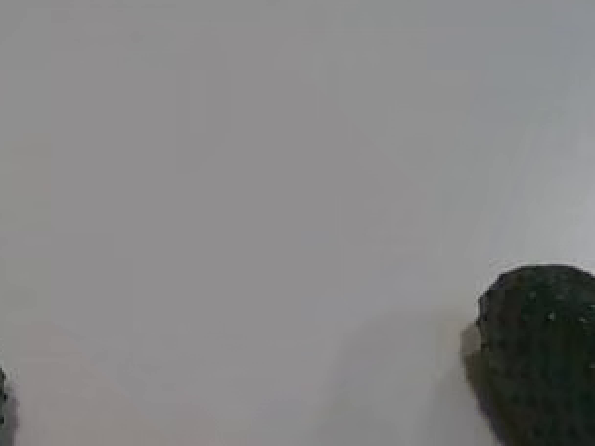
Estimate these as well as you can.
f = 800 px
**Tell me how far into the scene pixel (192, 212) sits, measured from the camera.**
5.1 in

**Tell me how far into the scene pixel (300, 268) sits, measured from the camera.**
4.8 in

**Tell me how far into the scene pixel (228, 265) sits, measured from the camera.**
4.8 in

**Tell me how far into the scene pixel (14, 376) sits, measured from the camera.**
4.2 in

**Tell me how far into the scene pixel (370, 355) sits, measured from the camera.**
4.4 in

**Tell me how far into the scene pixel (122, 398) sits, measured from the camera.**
4.1 in

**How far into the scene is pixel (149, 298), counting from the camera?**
4.6 in

